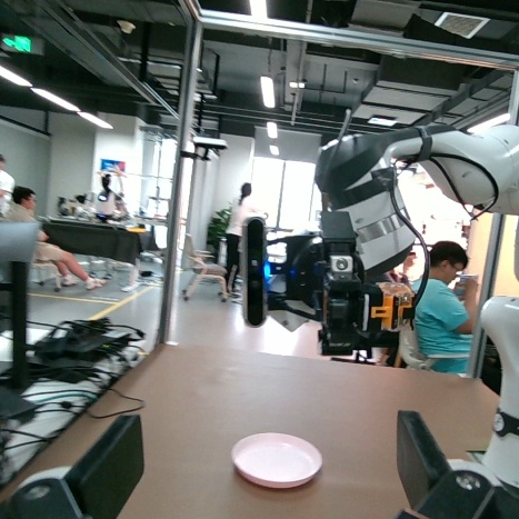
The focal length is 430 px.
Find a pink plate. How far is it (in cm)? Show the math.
Pixel: (275, 460)
Opposite edges: (232, 460), (321, 460)
Apparent size = 321 − 232 = 89 px
Actual size ≈ 18.9 cm
Depth = focal length × actual size / apparent size = 430 × 18.9 / 89 = 91.3 cm
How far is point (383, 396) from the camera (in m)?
1.36
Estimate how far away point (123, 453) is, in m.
0.14
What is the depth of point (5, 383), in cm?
108.9
